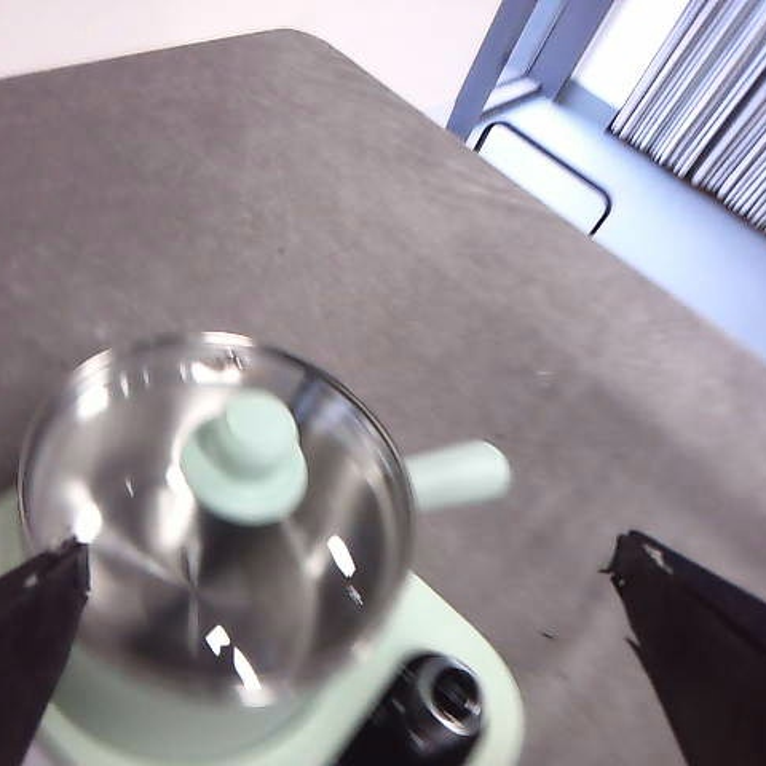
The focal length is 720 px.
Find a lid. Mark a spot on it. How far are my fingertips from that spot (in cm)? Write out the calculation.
Where the fingertips would meet: at (359, 557), depth ≈ 12.3 cm
Lid: at (236, 495), depth ≈ 26.7 cm
Forward = object depth - fingertip depth = 26.7 - 12.3 = 14.4 cm
Right of the fingertips ≈ -4.4 cm
Down from the fingertips ≈ 1.2 cm
Total distance = √(forward² + right² + down²) = √(14.4² + (-4.4)² + 1.2²) = 15.1 cm
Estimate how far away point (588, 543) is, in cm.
53.6
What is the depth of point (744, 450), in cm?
67.8
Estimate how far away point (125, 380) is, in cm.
30.0
